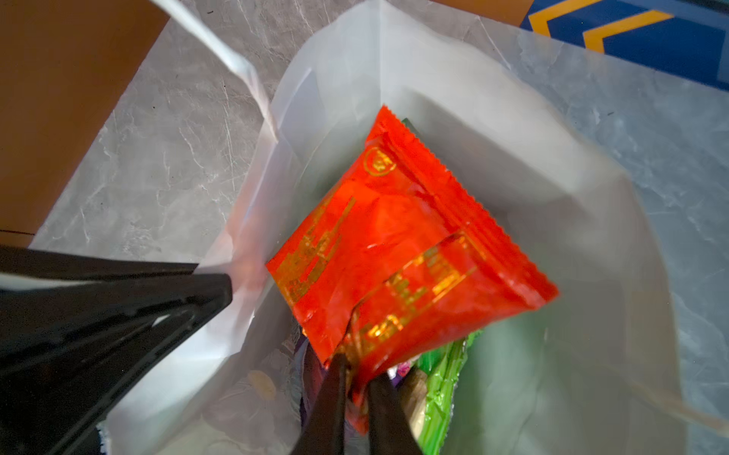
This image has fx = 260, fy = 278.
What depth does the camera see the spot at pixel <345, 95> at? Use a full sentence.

The spot at pixel <345, 95> has a depth from the camera of 14.6 centimetres.

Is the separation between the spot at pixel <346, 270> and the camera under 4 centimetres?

no

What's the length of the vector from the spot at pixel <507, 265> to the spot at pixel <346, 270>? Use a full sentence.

From the spot at pixel <507, 265> to the spot at pixel <346, 270> it is 5.3 centimetres.

